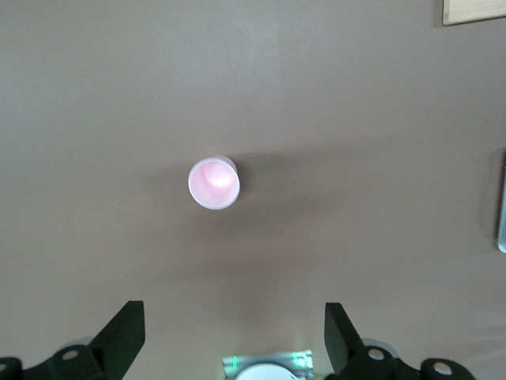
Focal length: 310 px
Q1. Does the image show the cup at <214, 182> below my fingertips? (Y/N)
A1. N

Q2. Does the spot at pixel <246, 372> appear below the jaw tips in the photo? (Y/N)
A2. Y

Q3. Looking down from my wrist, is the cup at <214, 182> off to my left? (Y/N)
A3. Y

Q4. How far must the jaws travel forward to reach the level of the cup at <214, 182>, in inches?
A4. 14.7

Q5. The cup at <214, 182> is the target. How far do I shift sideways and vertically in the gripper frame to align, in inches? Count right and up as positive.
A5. -2.4, 1.9

